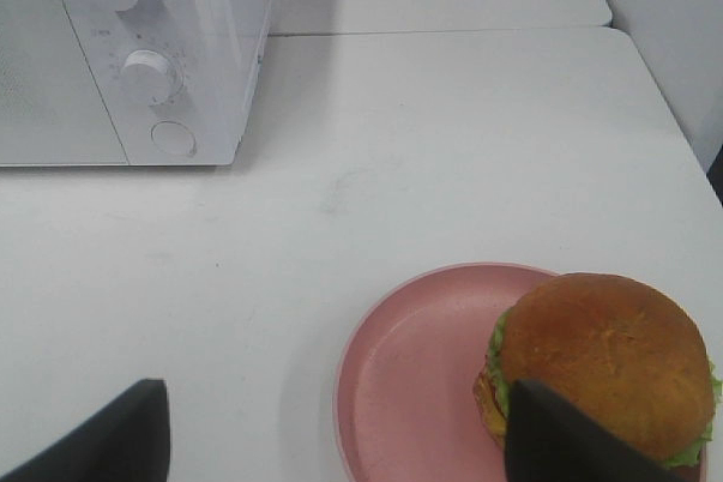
Which would be closer to the fingertips, the pink plate near (411,420) or the burger near (603,348)? The burger is nearer.
